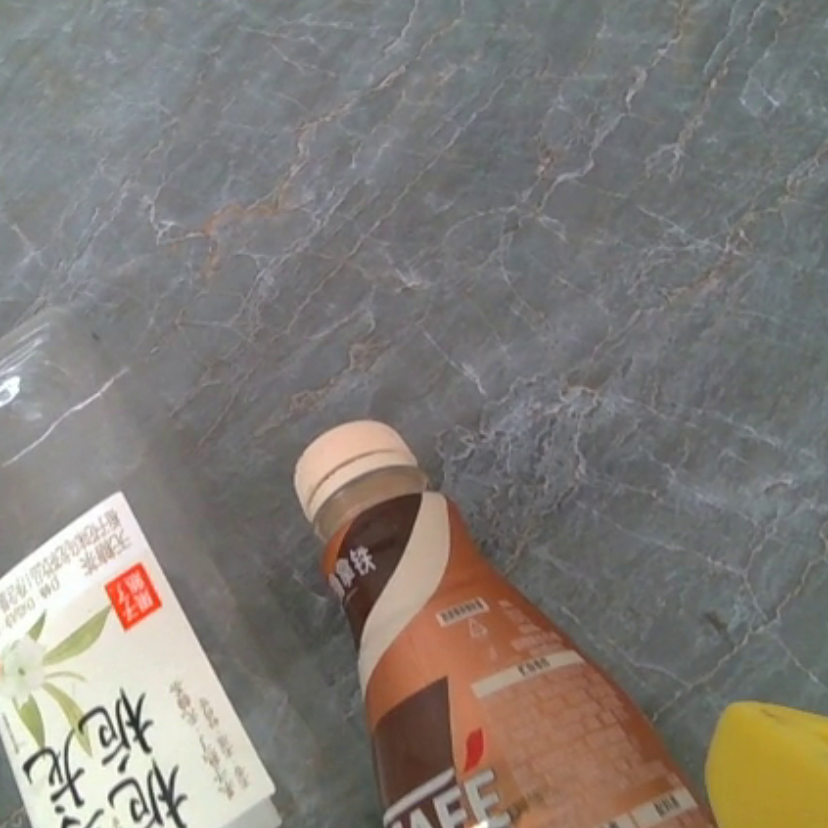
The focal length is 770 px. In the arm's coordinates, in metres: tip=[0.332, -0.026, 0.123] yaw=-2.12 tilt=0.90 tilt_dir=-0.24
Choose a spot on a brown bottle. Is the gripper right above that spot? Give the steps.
Brown bottle: pixel (543, 809)
Going straight down, the gripper lands at: (436, 746)
Offset right in the image ≈ 0.018 m
Offset up in the image ≈ -0.010 m
Image right, in the arm's axes = (cos(yaw), sin(yaw)) = (cos(-2.12), sin(-2.12)) = (-0.522, -0.853)
Image up, in the arm's axes = (-sin(yaw), cos(yaw)) = (0.853, -0.522)
Move = offset right * image right + offset up * image up = 0.018 * (-0.522, -0.853) + (-0.010) * (0.853, -0.522) = (-0.018, -0.010) m
Goal = tip + move = (0.332, -0.026) + (-0.018, -0.010) = (0.314, -0.036) m
Distance to move = sqrt((-0.018)^2 + (-0.010)^2) = 0.021 m
Lined up (within 0.02 m)? 0.021 >= 0.02, so no
